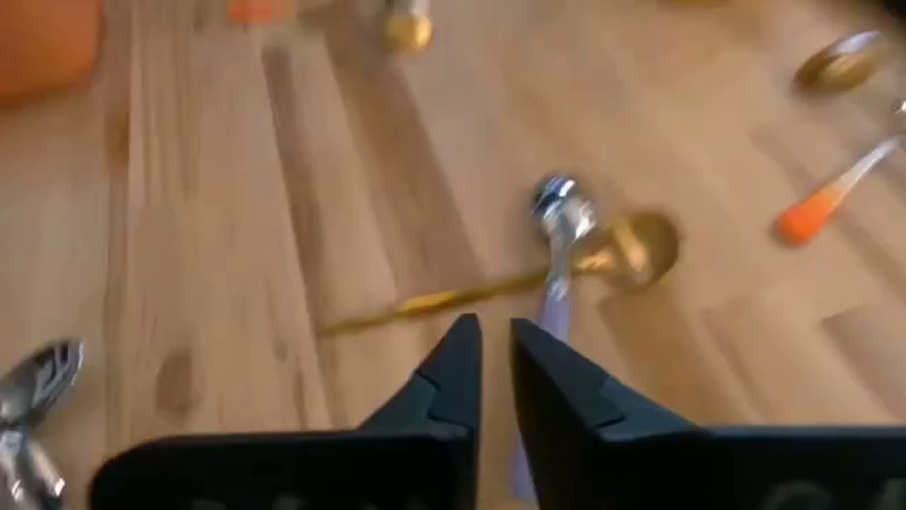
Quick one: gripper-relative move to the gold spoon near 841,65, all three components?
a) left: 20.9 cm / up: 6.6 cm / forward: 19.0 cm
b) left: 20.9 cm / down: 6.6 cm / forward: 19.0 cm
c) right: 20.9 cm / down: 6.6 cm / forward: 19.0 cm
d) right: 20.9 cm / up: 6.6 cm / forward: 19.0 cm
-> d) right: 20.9 cm / up: 6.6 cm / forward: 19.0 cm
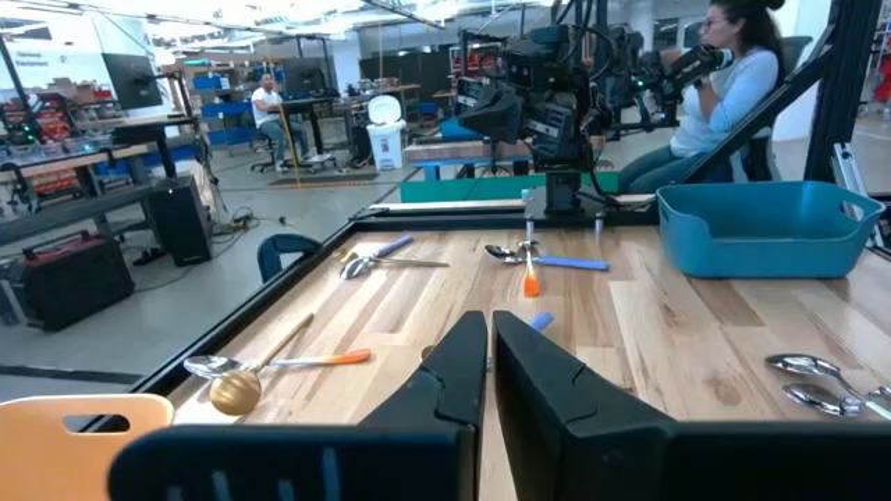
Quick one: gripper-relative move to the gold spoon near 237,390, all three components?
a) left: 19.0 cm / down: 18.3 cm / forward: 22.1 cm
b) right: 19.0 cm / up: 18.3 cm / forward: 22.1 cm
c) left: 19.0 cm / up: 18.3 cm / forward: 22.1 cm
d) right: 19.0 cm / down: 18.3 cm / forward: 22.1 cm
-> a) left: 19.0 cm / down: 18.3 cm / forward: 22.1 cm
